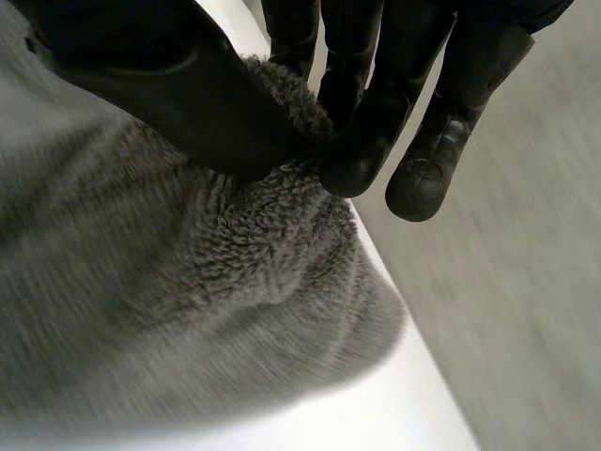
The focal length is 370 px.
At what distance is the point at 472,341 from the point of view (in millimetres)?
583

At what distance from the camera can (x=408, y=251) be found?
0.641 m

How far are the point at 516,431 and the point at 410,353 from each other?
0.197m

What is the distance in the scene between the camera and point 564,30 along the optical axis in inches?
21.21

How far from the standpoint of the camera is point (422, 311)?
624mm

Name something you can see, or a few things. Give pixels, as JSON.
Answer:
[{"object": "towel", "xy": [189, 283]}]

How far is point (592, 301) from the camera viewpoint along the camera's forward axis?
51.0cm

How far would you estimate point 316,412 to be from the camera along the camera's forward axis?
0.343 meters

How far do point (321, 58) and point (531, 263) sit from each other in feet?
1.746

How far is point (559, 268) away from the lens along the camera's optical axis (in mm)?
531

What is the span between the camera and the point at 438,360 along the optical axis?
60.5cm

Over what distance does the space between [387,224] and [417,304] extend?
148mm

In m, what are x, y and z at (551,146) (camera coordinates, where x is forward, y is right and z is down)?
(0.543, 0.377, -0.113)

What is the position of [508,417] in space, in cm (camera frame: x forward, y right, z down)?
(55.2, 31.8, 29.4)

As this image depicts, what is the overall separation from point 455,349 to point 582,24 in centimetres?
51.7
